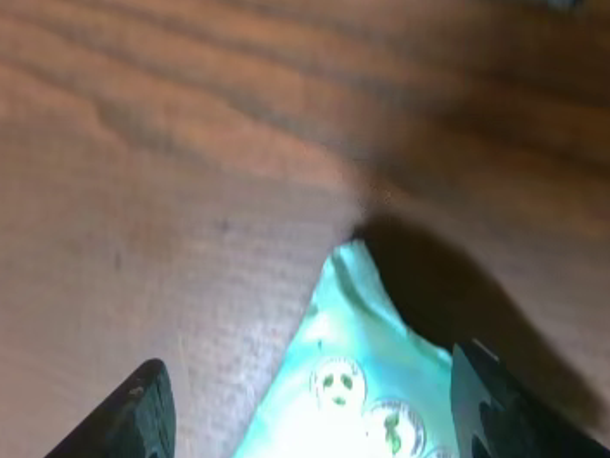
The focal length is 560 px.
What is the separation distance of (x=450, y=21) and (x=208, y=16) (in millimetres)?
67

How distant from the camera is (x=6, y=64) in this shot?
179 mm

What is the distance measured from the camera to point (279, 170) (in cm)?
15.6

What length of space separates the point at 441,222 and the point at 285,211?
0.042m

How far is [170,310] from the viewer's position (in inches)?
6.74

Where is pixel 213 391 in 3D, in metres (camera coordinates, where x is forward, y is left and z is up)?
(0.170, 0.027, -0.048)

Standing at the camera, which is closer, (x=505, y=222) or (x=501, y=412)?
(x=501, y=412)

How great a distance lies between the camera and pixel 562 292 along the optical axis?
5.50 inches

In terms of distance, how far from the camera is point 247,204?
0.160 meters

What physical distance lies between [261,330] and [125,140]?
0.232 ft

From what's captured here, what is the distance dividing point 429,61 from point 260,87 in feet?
0.153

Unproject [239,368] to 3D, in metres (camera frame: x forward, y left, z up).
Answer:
(0.167, 0.019, -0.041)

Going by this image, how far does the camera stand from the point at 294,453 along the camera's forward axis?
13.5cm

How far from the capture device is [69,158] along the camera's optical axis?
0.175 metres

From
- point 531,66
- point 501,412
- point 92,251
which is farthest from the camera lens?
point 92,251

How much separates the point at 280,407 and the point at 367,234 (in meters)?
0.049

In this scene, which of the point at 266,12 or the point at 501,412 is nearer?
the point at 501,412

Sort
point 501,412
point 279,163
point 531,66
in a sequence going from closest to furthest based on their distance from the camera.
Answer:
point 501,412 → point 531,66 → point 279,163

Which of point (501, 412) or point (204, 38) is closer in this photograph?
point (501, 412)

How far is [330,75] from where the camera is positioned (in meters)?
0.149

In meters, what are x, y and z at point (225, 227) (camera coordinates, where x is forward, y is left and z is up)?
(0.163, 0.023, 0.001)

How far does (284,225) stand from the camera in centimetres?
15.8

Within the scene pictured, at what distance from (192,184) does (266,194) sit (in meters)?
0.023
